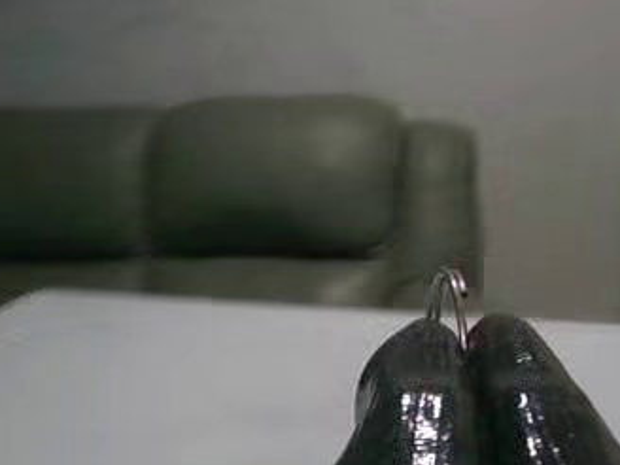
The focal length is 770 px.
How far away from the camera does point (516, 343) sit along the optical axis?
83mm

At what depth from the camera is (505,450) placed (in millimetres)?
68

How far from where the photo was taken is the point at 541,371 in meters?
0.077

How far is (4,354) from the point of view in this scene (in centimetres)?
79.6

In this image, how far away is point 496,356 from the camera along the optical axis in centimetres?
8.2

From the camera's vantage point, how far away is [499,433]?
70 millimetres
